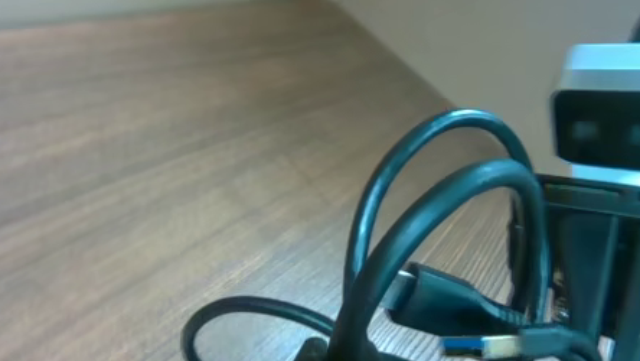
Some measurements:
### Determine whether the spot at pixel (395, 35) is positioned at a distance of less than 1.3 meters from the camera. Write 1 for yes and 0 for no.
1

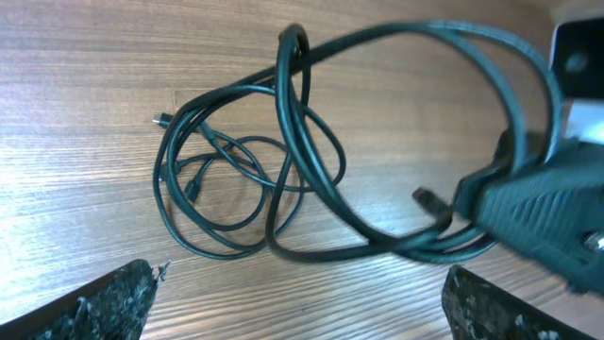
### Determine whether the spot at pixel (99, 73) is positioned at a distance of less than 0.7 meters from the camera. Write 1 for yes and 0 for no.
1

